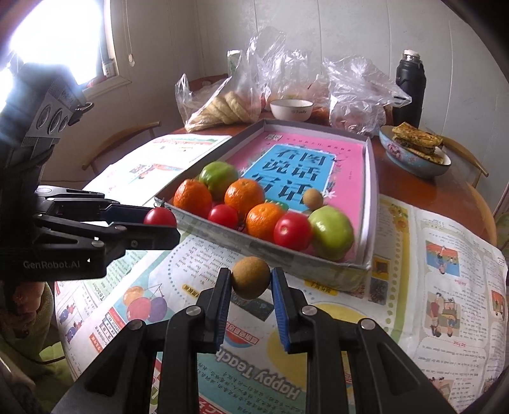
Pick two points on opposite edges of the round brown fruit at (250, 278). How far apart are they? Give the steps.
Actual span ~ 2.7 cm
Opposite edges: (250, 256), (251, 299)
Span in the image = sqrt((251 - 250)**2 + (299 - 256)**2) = 43 px
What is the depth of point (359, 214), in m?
0.201
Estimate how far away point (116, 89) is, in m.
0.669
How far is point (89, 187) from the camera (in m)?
0.343
